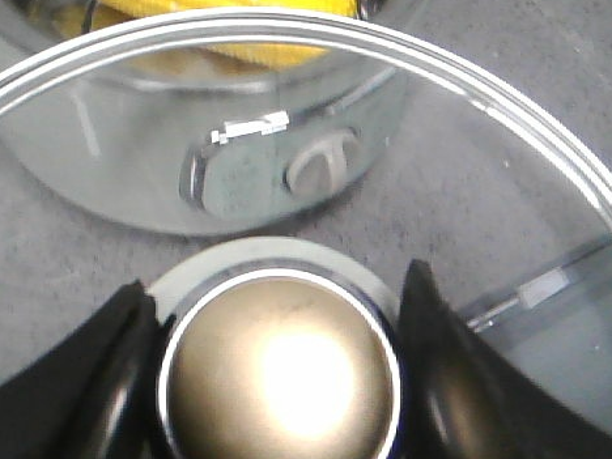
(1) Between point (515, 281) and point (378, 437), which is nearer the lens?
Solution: Point (378, 437) is closer.
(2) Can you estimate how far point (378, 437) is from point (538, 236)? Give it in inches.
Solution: They're about 12.7 in apart.
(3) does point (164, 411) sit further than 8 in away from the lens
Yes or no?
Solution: no
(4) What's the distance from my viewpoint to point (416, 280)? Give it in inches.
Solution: Looks like 4.7 in.
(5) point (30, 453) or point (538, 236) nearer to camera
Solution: Point (30, 453).
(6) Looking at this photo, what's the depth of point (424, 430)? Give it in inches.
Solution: I'd estimate 4.0 in.
